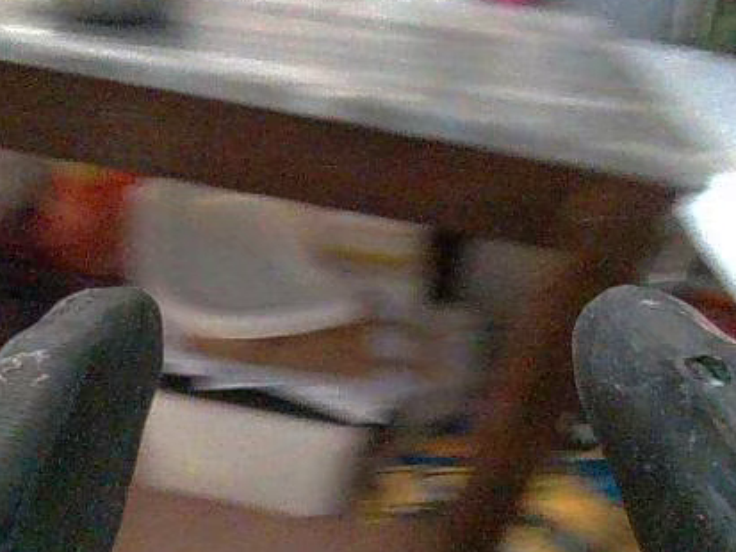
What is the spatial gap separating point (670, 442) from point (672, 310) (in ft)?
0.064

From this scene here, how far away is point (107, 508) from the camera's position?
7.6 cm

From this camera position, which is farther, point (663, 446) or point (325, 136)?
point (325, 136)

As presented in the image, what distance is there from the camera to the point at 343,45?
51.8 centimetres

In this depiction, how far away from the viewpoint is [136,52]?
436 millimetres

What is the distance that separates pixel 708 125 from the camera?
0.517 m

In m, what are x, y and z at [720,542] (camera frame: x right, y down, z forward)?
(0.033, 0.025, 0.068)

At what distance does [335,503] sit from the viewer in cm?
100.8

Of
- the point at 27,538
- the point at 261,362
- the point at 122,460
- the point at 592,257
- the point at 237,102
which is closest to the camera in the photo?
the point at 27,538

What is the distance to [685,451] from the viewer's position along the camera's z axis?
0.244 ft

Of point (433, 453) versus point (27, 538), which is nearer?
point (27, 538)

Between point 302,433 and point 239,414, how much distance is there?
3.26 inches

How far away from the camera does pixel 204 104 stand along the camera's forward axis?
44.5 cm

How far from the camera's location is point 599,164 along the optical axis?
1.480 feet

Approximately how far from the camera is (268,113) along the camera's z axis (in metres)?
0.445

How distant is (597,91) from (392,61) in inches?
5.96

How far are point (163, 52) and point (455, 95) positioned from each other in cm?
18.7

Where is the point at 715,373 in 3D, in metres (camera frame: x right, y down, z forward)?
(0.036, 0.010, 0.077)

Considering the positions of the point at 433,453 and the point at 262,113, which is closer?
the point at 262,113

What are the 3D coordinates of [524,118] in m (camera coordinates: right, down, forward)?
(0.097, -0.098, 0.454)

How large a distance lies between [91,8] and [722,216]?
0.412m

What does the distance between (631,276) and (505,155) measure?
140 millimetres

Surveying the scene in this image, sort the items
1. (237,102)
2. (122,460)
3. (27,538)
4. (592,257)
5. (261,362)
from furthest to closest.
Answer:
(261,362) → (592,257) → (237,102) → (122,460) → (27,538)
